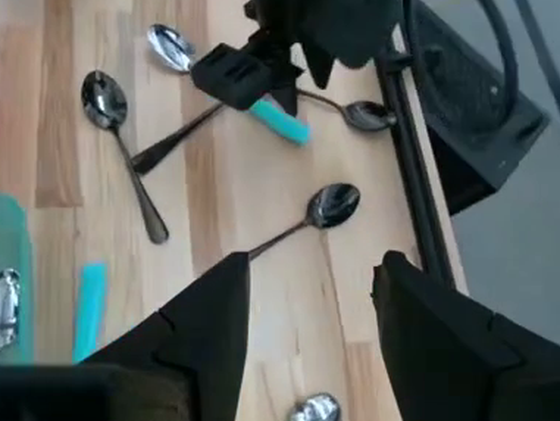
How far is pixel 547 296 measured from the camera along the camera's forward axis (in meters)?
1.50

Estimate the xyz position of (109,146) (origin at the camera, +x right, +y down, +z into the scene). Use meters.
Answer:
(-0.158, -0.059, 0.435)

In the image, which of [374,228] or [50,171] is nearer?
[50,171]

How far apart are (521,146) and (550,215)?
0.83 metres

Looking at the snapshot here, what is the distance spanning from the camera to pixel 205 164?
45.5cm

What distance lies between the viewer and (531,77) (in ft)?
5.93

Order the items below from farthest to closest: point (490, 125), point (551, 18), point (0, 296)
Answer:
point (551, 18) → point (490, 125) → point (0, 296)

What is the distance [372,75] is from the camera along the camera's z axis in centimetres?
54.3

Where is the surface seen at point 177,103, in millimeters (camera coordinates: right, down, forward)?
(-102, -106, 467)

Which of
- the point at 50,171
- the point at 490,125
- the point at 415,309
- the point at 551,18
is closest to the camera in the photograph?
the point at 415,309

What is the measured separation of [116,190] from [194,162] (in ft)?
0.25

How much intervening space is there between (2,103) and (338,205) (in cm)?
32.4

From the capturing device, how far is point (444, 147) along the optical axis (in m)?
0.89

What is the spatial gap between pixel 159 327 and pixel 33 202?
1.263ft

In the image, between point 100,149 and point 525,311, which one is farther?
point 525,311

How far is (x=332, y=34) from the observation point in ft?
1.04

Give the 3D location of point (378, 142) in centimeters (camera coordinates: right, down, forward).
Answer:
(10.6, -7.4, 51.5)

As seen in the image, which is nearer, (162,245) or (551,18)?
(162,245)

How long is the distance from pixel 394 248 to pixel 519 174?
53.81 inches

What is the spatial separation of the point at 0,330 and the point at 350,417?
28.9 cm

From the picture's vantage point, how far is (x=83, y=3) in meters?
0.47

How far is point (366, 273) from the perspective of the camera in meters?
0.46

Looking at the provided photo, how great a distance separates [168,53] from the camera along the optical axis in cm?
47.2
